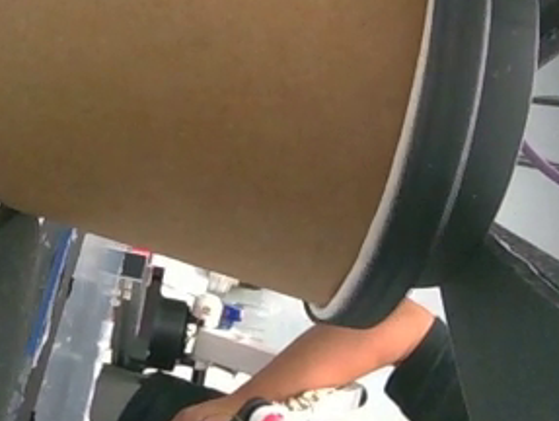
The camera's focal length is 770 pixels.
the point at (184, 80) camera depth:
11 centimeters
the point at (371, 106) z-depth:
10 centimeters
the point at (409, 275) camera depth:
12 centimeters
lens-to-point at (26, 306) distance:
14 centimeters
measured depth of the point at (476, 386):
13 centimeters
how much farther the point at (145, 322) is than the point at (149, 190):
100 centimeters
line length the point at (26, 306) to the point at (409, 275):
7 centimeters
